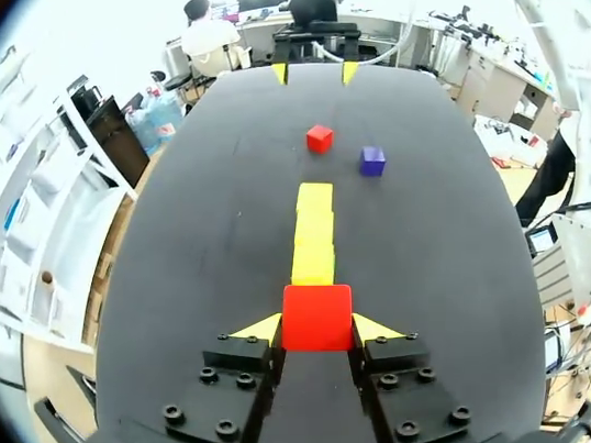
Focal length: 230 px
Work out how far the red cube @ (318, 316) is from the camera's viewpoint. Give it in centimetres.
Maybe 9.8 centimetres.

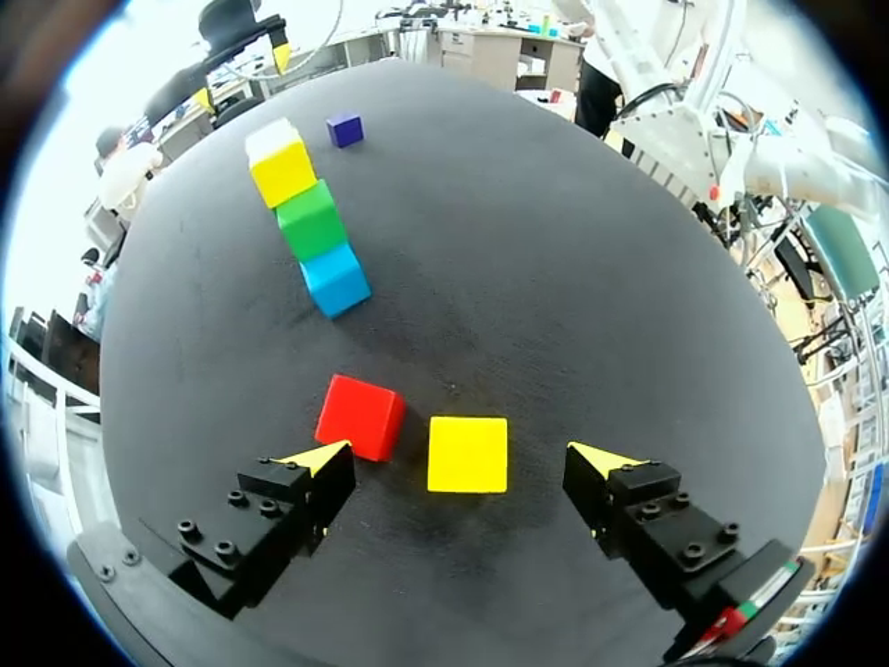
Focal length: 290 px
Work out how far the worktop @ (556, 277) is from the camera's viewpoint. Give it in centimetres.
Maybe 18.2 centimetres.

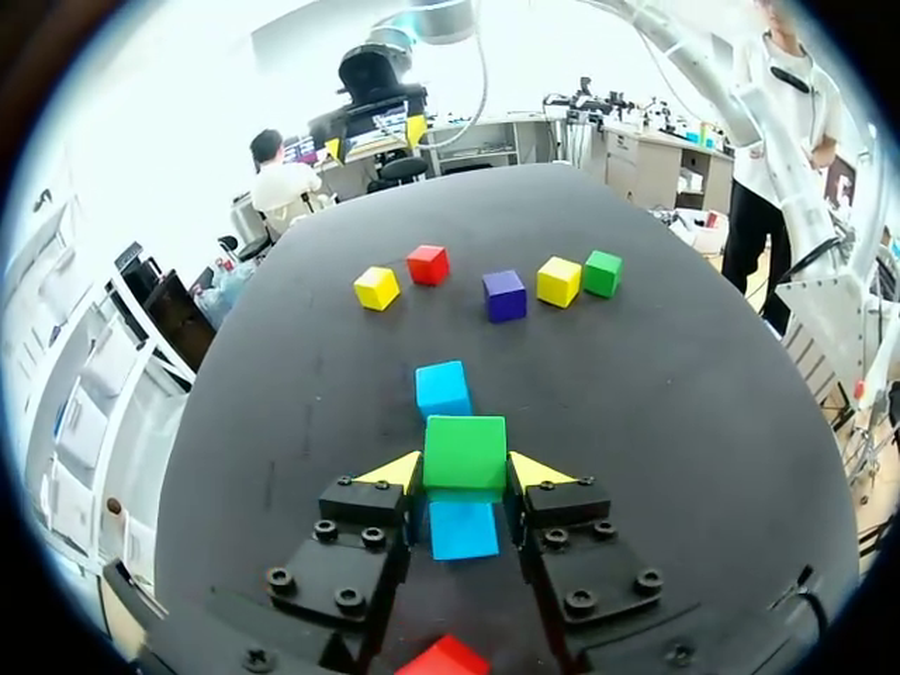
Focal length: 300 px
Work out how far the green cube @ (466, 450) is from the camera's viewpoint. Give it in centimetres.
Maybe 10.6 centimetres.

